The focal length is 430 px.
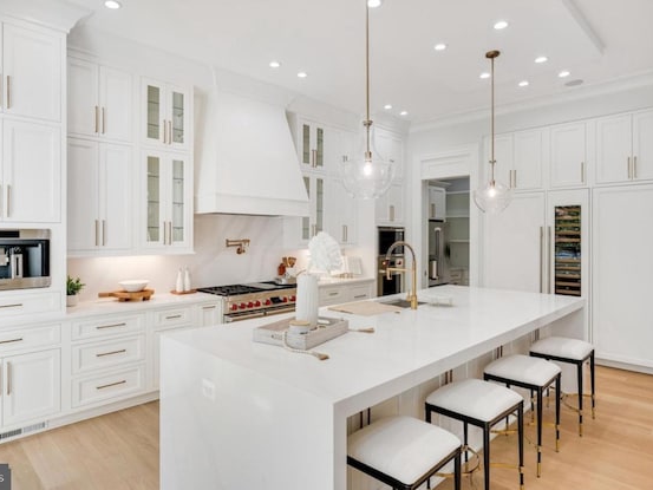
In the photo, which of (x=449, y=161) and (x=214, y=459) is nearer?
(x=214, y=459)

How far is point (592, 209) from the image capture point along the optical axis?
15.3 feet

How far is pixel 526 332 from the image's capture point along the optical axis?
2.60 metres

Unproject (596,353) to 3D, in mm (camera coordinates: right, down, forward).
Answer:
(2833, 1141, 4663)

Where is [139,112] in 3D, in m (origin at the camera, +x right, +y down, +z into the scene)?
(-1.55, -1.10, 3.51)

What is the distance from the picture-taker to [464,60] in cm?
377

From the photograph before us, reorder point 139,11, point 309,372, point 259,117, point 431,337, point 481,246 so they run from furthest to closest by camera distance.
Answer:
point 481,246 > point 259,117 > point 139,11 > point 431,337 > point 309,372

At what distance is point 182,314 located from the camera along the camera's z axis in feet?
11.9

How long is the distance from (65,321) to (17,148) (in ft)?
3.98

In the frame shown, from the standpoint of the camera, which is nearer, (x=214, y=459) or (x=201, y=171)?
(x=214, y=459)

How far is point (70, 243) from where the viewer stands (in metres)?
3.13

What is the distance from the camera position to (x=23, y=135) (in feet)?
9.04

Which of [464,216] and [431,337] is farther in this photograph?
[464,216]

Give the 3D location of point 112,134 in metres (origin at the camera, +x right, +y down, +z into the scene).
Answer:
(-1.70, -0.88, 3.36)

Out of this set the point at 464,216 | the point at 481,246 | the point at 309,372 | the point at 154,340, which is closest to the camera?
the point at 309,372

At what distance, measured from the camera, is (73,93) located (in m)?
3.16

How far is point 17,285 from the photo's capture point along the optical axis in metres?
2.76

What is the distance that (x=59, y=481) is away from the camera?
2355mm

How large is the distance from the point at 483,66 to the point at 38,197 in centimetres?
373

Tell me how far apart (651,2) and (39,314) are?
4618mm

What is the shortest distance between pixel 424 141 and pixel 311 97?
1976 mm

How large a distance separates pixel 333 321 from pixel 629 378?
3714 millimetres

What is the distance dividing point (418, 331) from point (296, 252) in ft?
10.3
